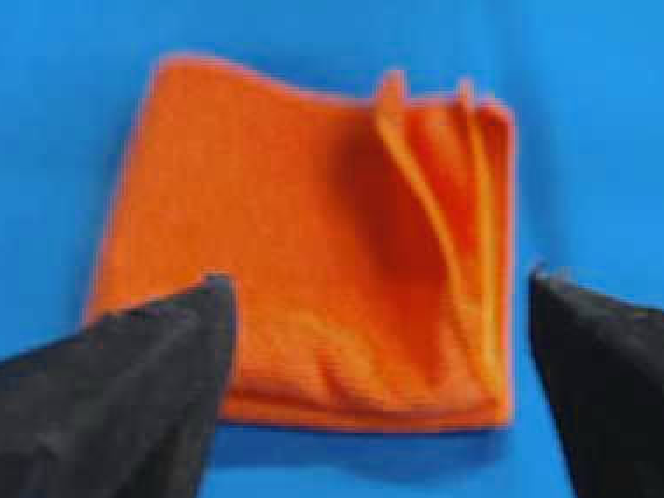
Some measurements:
Input: Give a pixel on an orange towel, and its distance along the optical axis in meters.
Output: <313, 242>, 0.41 meters
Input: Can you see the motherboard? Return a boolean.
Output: false
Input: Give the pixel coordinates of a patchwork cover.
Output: No patchwork cover in view, so I can't say.
